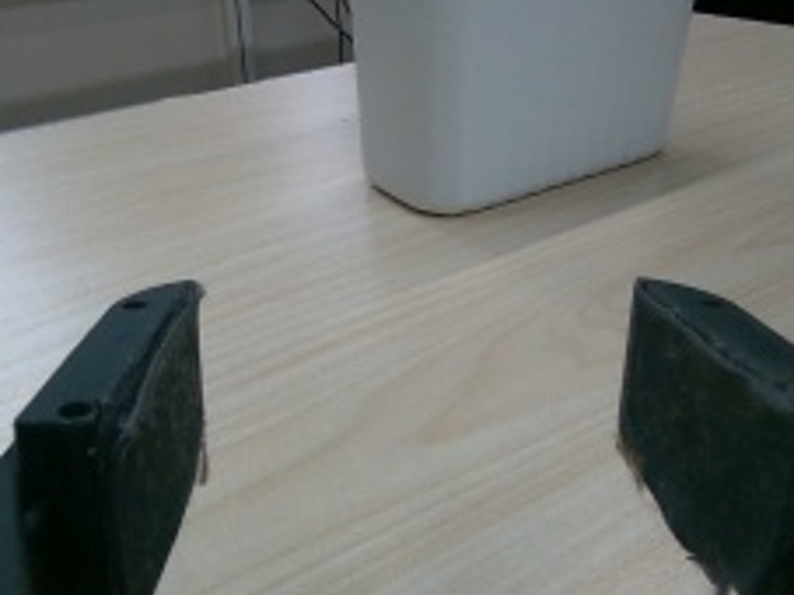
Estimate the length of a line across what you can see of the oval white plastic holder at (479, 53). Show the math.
Physical size ≈ 14.1 cm
Endpoints: (359, 63), (683, 38)
Size in pixels = √((683 - 359)² + (63 - 38)²) = 325 px
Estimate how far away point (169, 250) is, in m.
0.294
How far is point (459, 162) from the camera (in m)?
0.293
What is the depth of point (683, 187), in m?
0.326
